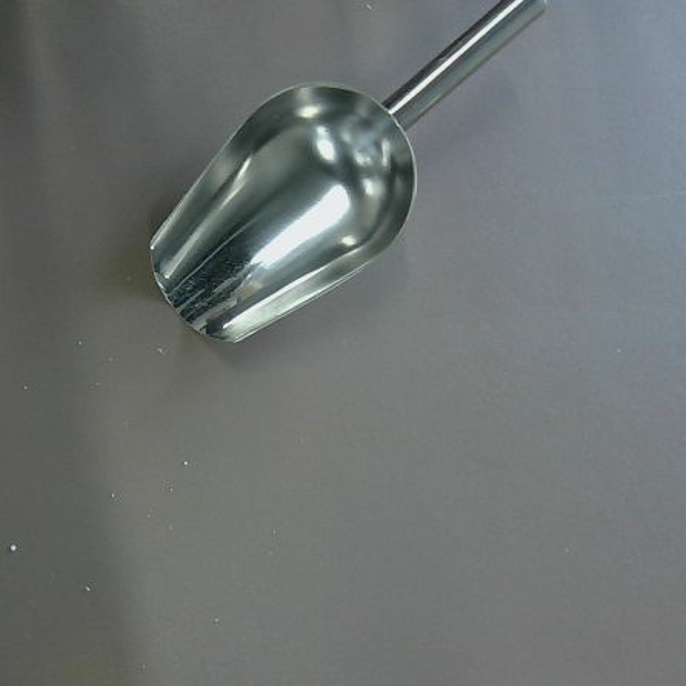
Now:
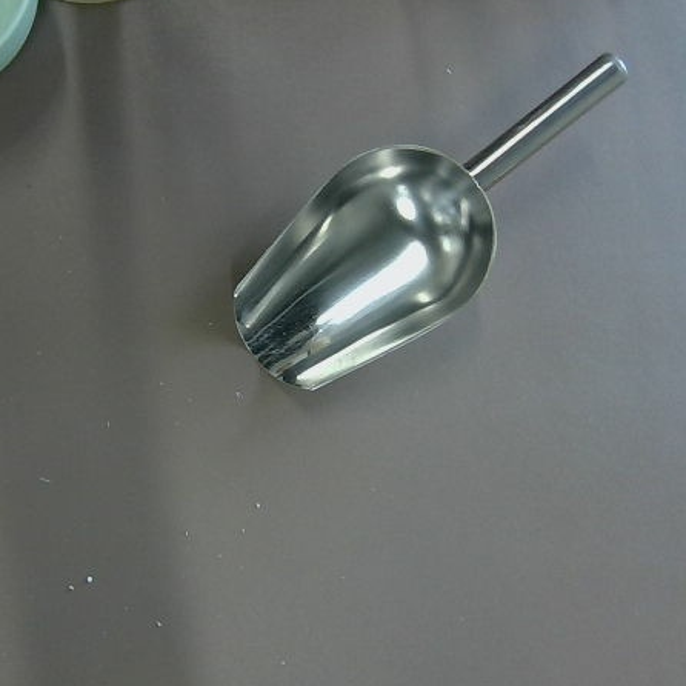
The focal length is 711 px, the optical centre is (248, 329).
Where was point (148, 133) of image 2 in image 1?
[54, 77]
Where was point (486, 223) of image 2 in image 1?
[407, 163]
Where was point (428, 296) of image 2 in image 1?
[352, 239]
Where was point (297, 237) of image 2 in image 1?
[215, 183]
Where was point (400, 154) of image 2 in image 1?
[318, 93]
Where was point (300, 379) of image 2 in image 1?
[225, 331]
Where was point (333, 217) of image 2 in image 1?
[251, 161]
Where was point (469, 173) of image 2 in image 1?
[389, 111]
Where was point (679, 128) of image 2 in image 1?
[602, 62]
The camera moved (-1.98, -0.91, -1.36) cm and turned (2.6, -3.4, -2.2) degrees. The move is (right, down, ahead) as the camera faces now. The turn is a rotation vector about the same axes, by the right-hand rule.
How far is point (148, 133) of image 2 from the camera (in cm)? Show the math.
In image 1: (54, 77)
Lens distortion: small
Corrected for the turn = (54, 77) rotated by (-2.6, 3.4, 2.2) degrees = (110, 110)
Disparity in x = 110 - 148 = -38 px
Pixels from centre = 110 - 248 = -138 px
Depth = (focal length * move right - pixels from centre * move ahead) / disparity = (711 * (-1.98) - (-138) * (-1.36)) / (-38) = (-1407.78 - 187.68) / (-38) = -1595.46 / (-38) = 42.0 cm
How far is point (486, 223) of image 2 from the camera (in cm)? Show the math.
In image 1: (407, 163)
Lens distortion: small
Corrected for the turn = (407, 163) rotated by (-2.6, 3.4, 2.2) degrees = (456, 201)
Disparity in x = 456 - 486 = -30 px
Pixels from centre = 456 - 248 = 208 px
Depth = (focal length * move right - pixels from centre * move ahead) / disparity = (711 * (-1.98) - 208 * (-1.36)) / (-30) = (-1407.78 - (-282.88)) / (-30) = -1124.9 / (-30) = 37.5 cm
